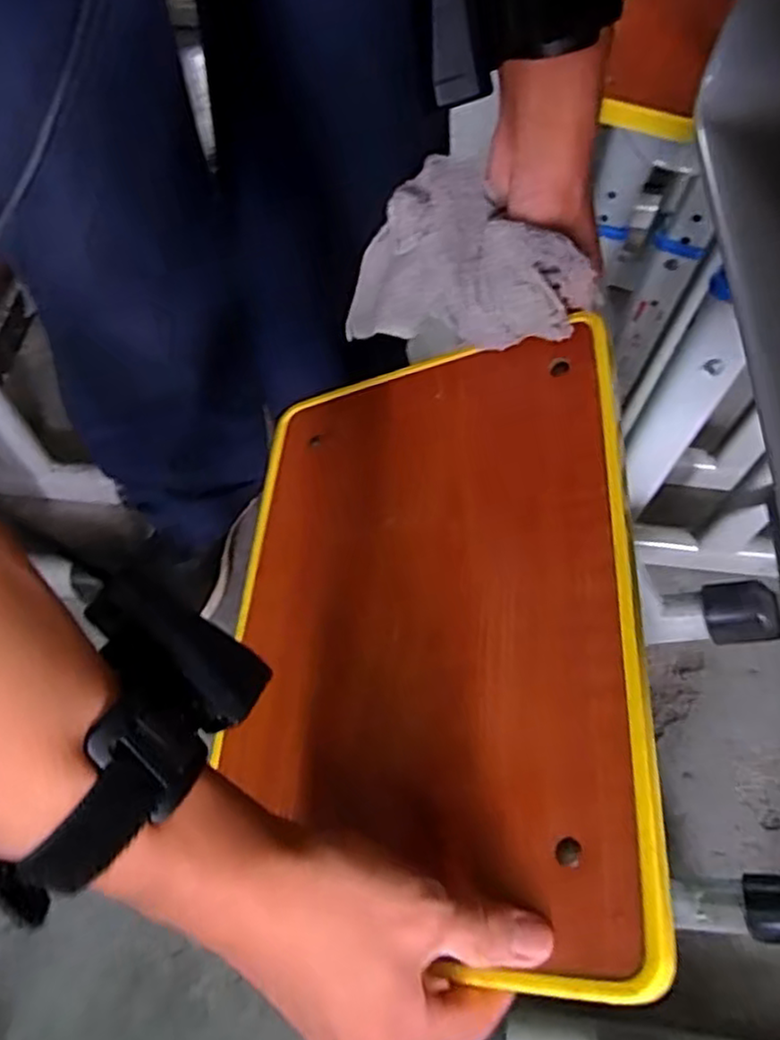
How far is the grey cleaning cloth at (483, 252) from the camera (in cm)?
41.0
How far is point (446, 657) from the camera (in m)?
0.370
